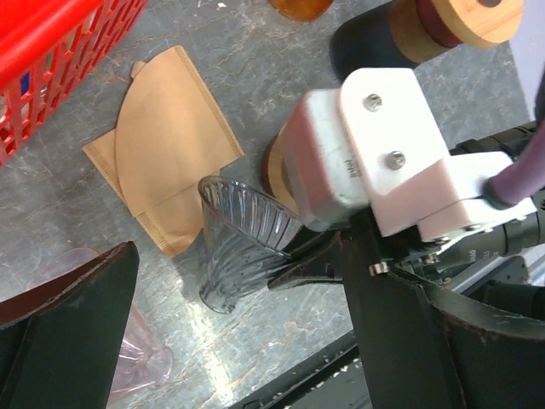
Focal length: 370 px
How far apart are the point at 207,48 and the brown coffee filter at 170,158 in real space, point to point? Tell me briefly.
~0.113m
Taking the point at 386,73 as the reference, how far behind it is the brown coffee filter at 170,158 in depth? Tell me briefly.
By about 0.186m.
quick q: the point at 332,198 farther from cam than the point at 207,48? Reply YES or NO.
NO.
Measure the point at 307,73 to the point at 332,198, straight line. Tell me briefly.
Roughly 0.317m.
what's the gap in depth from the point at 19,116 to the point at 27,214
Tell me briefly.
Around 0.078m deeper.
